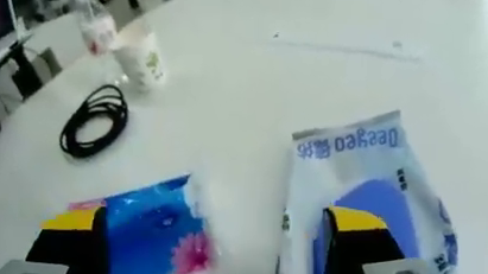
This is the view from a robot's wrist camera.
A gripper closing on the paper cup near column 134, row 49 needs an opening of about 5.6 centimetres.
